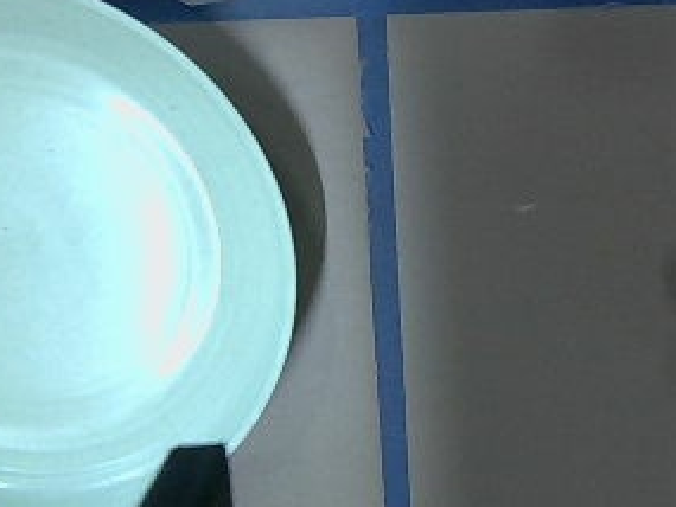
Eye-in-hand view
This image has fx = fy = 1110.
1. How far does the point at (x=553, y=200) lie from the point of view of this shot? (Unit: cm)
38
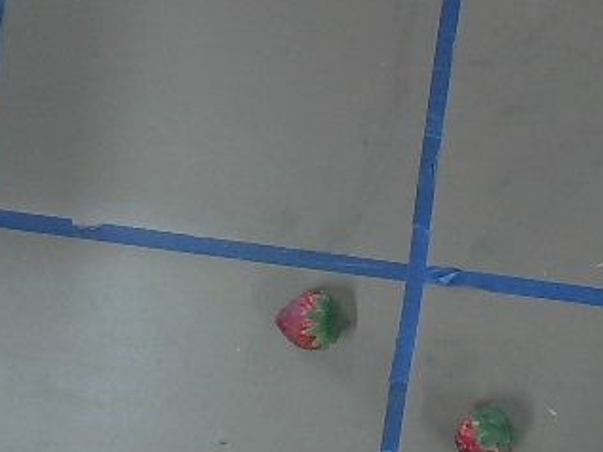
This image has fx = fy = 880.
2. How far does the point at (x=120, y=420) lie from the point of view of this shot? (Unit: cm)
51
